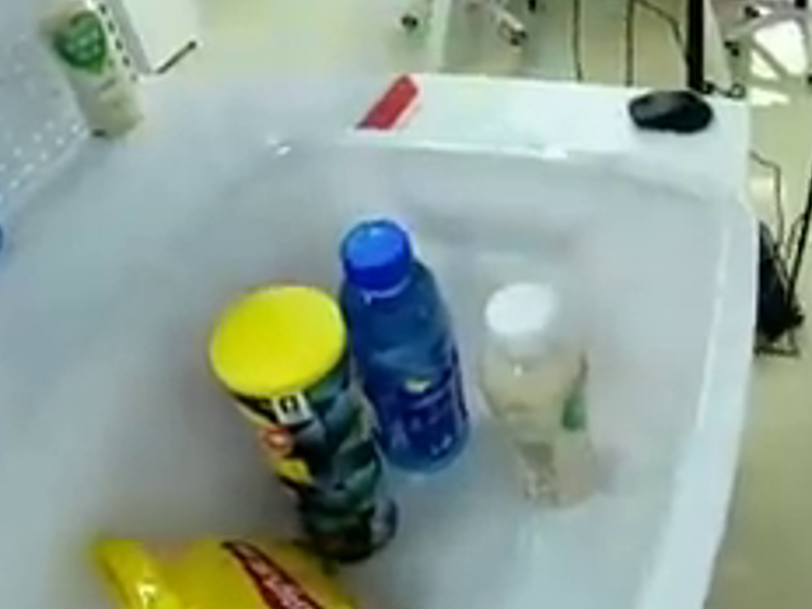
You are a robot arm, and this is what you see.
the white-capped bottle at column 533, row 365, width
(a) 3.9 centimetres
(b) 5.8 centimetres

b

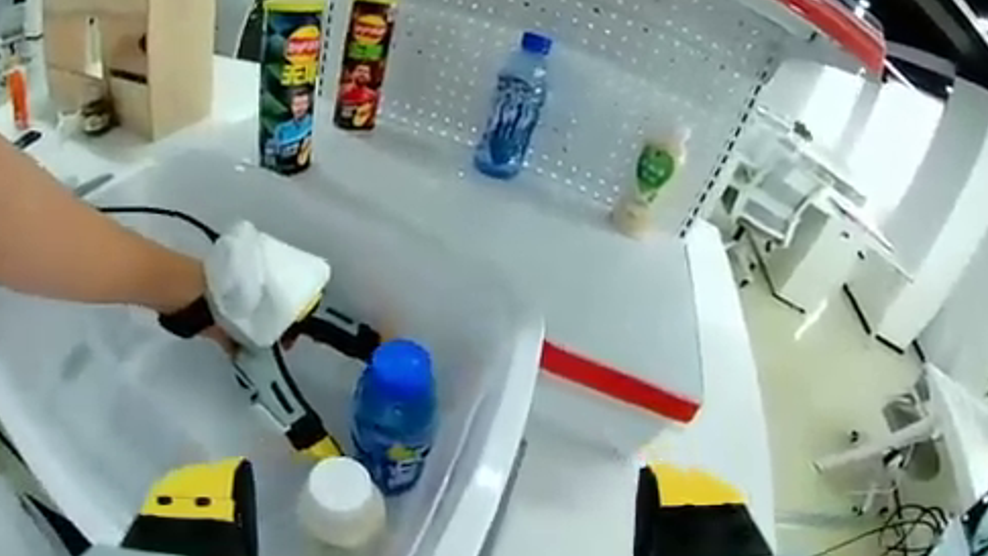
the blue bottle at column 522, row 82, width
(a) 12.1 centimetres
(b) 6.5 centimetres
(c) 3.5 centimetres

b

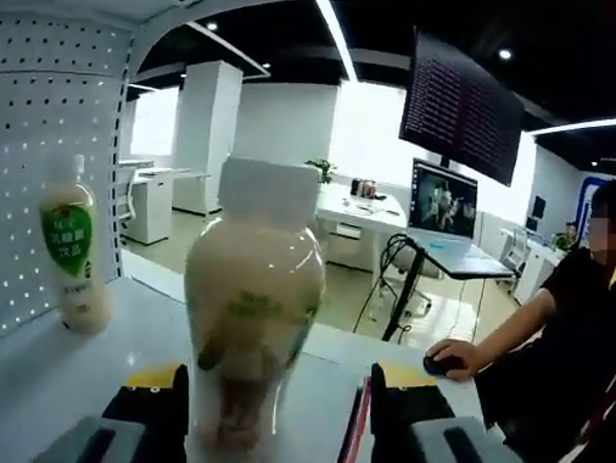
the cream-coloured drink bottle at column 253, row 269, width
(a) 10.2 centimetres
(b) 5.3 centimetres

b

